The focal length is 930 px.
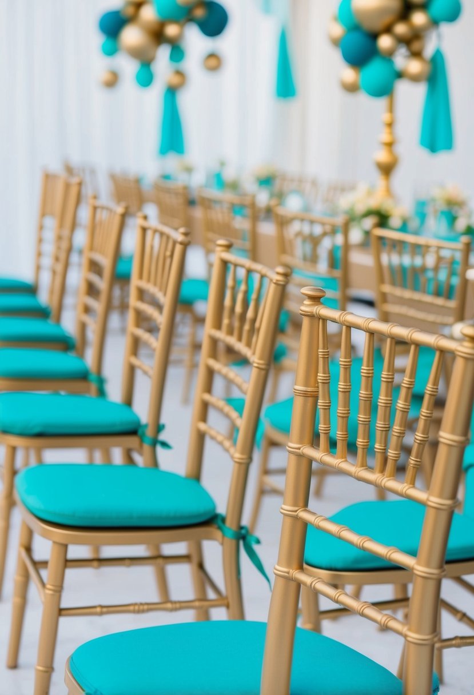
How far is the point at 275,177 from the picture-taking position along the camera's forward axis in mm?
5793

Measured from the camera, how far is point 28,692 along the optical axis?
1819mm

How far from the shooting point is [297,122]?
859cm

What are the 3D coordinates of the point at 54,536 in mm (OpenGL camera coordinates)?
(-308, -318, -1568)

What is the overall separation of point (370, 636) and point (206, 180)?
4155mm

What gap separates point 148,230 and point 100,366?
0.48 m

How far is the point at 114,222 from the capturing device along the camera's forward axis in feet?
8.20

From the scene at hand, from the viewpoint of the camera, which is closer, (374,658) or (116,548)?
(374,658)

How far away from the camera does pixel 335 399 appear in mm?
2180

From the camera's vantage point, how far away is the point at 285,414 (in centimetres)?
224

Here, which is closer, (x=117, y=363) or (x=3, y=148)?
(x=117, y=363)

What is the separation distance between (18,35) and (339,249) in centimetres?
459

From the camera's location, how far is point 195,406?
179cm

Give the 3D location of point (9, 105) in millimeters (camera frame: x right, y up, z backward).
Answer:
(-1759, 1871, -7207)

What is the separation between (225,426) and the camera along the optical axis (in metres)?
3.69

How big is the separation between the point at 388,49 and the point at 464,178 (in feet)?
10.1

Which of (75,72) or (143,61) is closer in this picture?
(143,61)

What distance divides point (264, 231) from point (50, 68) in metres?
3.93

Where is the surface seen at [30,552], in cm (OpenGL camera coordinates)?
(-41, -41, -185)

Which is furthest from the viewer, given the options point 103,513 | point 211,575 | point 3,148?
point 3,148

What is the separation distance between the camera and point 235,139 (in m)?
8.31

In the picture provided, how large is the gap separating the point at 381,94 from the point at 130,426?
2.56m

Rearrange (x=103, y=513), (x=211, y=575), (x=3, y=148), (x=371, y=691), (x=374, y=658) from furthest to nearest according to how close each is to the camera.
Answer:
(x=3, y=148) > (x=211, y=575) > (x=374, y=658) > (x=103, y=513) > (x=371, y=691)
